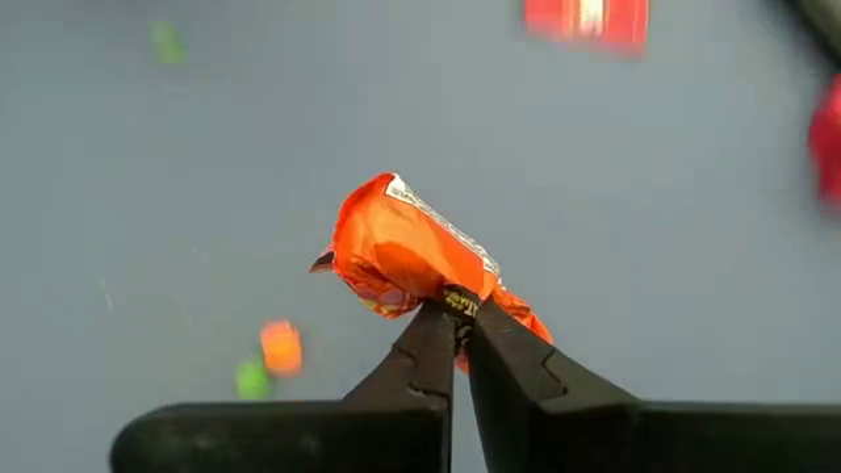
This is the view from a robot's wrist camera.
**Would it be correct to say the orange candy at <279, 335> sits farther from the lens than the crinkled orange wrapper?
[A] yes
[B] no**
[A]

**Which of the crinkled orange wrapper or the orange candy at <279, 335> would a ball rolled straight from the camera at constant speed take longer to hit, if aimed at each in turn?
[A] the crinkled orange wrapper
[B] the orange candy**
[B]

